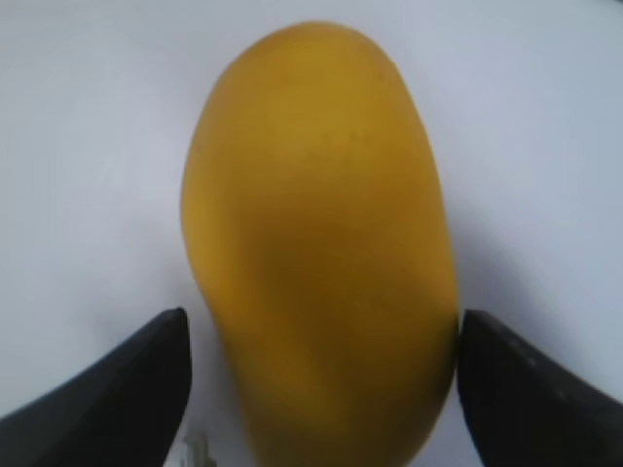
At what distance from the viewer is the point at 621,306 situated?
15.0cm

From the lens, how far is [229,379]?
146 mm

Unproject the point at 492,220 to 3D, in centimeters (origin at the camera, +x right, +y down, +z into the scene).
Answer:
(5.6, 0.1, 15.0)

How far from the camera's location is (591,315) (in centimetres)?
15.0

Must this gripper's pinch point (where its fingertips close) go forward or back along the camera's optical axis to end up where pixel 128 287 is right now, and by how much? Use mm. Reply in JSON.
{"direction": "forward", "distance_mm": 26}

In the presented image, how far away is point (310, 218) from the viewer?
0.10 metres

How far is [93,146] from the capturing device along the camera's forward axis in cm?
14.7

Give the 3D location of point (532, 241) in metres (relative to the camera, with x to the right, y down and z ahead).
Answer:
(0.069, 0.008, 0.150)

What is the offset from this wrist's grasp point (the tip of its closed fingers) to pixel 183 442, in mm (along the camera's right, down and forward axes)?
(-41, 33, 26)

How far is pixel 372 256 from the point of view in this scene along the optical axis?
9.9cm

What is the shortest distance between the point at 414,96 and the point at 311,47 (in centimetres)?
5.4

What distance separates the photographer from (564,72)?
15.2 centimetres

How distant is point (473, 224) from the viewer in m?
0.15

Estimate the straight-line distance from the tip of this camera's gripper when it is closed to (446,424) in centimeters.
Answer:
5.5

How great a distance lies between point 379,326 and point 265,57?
64mm

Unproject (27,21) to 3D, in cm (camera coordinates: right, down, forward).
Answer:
(-8.7, -6.0, 14.8)

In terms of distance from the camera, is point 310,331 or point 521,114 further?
point 521,114

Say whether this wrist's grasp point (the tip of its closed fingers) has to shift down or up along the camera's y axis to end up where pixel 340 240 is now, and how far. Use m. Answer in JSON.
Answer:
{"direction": "up", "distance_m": 0.030}

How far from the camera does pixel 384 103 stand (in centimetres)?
10.5

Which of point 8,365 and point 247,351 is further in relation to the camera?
point 8,365

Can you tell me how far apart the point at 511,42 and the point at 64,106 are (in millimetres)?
140

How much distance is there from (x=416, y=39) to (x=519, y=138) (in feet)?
0.15

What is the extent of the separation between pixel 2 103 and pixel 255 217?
10.1cm

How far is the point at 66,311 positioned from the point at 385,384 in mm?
100
